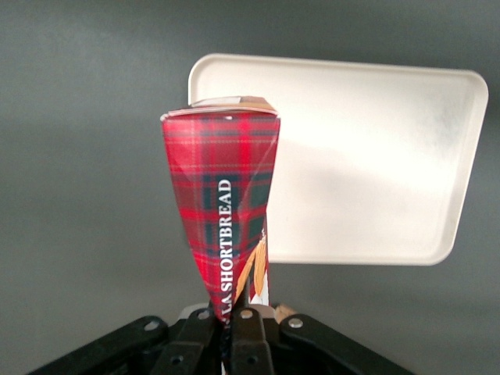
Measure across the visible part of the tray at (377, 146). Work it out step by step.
Actual size ≈ 27.2 cm
Edges: (325, 263), (339, 62)
Size in pixels = sqrt((339 - 325)^2 + (263 - 62)^2) = 201 px
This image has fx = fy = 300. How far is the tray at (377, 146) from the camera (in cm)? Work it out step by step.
Distance from the camera = focal length * actual size / size in pixels = 300 * 27.2 / 201 = 40.6 cm
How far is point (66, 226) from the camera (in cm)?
41.0
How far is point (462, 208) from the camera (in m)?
0.432
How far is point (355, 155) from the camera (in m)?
0.404
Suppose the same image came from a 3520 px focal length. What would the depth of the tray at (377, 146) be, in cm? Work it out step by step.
Distance from the camera = focal length * actual size / size in pixels = 3520 * 27.2 / 201 = 476.3 cm
